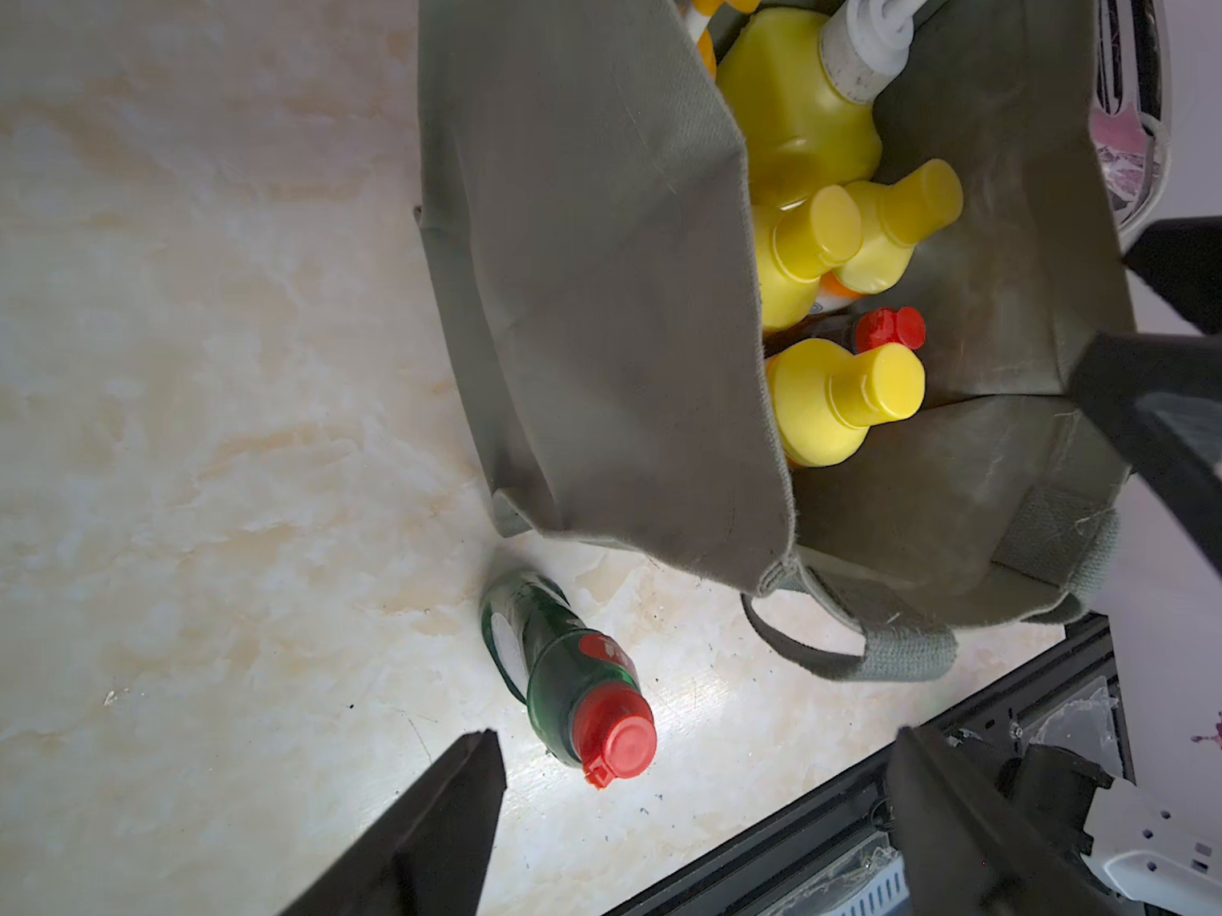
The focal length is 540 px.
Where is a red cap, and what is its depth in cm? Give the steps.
Pixel: (618, 734)
Edge pixels: (575, 747), (652, 718)
Apparent size = √((652 - 575)² + (747 - 718)²) = 82 px
Actual size ≈ 3.1 cm
Distance = focal length · actual size / apparent size = 540 · 3.1 / 82 = 20.4 cm
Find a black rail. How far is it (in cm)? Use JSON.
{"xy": [834, 824], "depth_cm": 48.3}
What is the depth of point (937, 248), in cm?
27.1
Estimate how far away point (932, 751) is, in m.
0.09
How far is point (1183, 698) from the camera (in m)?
0.65
